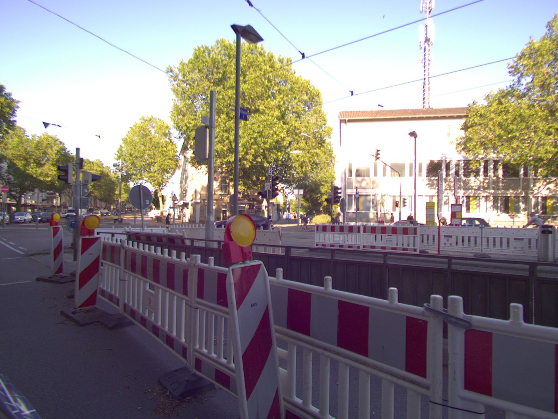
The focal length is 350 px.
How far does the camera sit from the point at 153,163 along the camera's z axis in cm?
6148

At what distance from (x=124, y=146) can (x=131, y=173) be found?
5.62m

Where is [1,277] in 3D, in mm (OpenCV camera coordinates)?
(-6333, 1501, 7890)

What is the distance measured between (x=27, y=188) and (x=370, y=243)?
228 ft

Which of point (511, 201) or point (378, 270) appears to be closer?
point (378, 270)

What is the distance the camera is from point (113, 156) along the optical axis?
64890 millimetres

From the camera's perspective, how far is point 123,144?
205 ft

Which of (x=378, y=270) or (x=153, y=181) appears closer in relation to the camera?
(x=378, y=270)

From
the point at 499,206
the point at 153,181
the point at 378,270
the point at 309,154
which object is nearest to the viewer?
the point at 378,270

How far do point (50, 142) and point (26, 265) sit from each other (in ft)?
245

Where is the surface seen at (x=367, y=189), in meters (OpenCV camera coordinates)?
(9.86, -2.20, 38.97)

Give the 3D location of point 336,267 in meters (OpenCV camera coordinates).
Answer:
(1.66, 1.64, 10.08)

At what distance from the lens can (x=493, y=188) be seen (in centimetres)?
3658

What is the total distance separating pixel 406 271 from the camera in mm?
9497

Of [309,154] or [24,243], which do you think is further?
[309,154]

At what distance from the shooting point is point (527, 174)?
1418 inches

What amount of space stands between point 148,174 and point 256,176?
23.6 meters

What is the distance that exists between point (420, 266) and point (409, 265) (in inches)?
32.0

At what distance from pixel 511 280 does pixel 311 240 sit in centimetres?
1494

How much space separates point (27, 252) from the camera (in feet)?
42.0

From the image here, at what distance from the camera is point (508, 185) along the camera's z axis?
119 feet

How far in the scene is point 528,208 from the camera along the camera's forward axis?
3606cm

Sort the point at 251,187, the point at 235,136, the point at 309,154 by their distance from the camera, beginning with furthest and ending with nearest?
the point at 309,154 > the point at 251,187 > the point at 235,136
